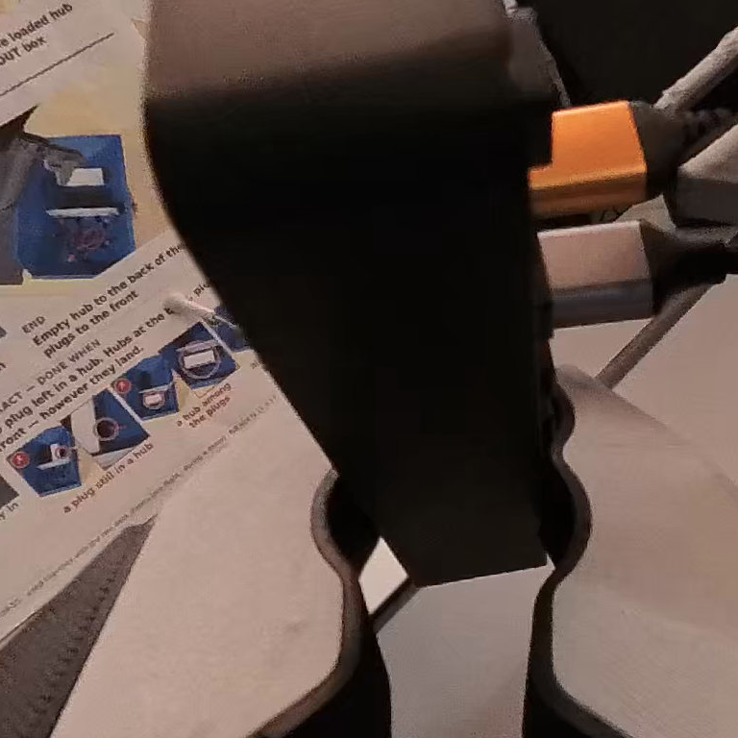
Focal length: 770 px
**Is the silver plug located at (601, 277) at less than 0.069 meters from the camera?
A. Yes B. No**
B

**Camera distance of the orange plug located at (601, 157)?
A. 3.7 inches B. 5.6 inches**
A

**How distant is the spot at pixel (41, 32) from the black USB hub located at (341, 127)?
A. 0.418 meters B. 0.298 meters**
A

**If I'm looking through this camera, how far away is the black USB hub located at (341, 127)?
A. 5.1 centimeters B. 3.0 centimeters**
A

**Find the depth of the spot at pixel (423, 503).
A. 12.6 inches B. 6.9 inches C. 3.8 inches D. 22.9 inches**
C

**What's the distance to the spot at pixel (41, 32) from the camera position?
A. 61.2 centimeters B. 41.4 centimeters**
B

